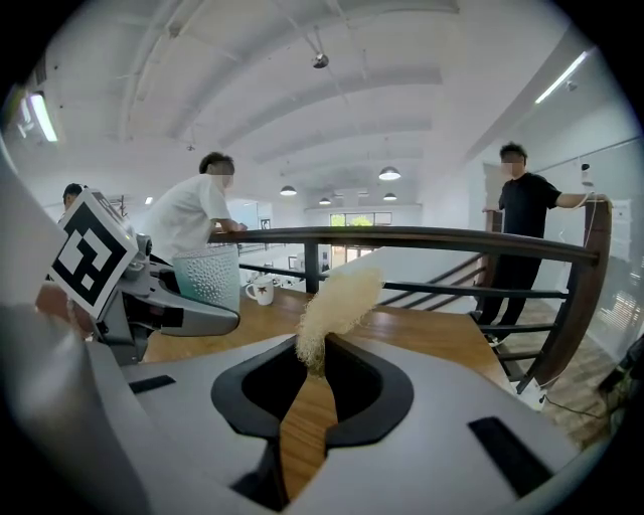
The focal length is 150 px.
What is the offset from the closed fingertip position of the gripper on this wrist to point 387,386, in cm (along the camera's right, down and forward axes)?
(3.4, -0.3, -6.1)

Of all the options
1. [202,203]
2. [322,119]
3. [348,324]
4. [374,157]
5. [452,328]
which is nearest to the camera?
[348,324]

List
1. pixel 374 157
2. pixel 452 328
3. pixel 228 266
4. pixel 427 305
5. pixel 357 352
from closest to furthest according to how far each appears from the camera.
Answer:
pixel 357 352, pixel 228 266, pixel 452 328, pixel 427 305, pixel 374 157

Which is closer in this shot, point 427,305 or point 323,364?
point 323,364

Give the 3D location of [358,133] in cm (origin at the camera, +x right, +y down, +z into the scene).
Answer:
(100.2, -312.1, 310.8)

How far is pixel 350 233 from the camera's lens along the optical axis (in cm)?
60.5

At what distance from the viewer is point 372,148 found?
3.514m

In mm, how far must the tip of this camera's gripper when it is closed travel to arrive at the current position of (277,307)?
491

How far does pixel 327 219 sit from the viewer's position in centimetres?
666.8

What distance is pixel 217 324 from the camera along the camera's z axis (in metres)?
0.116

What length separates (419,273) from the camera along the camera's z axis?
1711mm

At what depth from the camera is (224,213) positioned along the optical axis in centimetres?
81.7

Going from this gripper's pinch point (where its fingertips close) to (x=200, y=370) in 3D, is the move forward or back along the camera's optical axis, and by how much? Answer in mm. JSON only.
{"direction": "back", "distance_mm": 58}

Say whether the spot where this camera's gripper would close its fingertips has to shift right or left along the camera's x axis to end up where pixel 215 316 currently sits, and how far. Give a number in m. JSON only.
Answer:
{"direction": "left", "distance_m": 0.085}

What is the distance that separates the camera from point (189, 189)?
664 mm

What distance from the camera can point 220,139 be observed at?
278.6 centimetres

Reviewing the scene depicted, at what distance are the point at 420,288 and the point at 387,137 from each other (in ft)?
14.115

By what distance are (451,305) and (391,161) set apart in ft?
13.540

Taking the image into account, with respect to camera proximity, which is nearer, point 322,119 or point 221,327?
point 221,327

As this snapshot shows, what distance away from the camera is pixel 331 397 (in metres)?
0.213

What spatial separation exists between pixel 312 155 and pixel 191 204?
4.258 metres

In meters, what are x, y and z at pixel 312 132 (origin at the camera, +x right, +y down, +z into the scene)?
(-0.152, -3.091, 3.106)

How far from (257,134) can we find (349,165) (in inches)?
109.11

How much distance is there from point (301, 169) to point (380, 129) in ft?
8.793

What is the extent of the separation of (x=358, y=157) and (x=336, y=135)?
0.998m

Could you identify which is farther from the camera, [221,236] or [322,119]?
[322,119]

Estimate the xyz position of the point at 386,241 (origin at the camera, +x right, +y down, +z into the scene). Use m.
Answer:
(0.265, -0.062, 0.558)
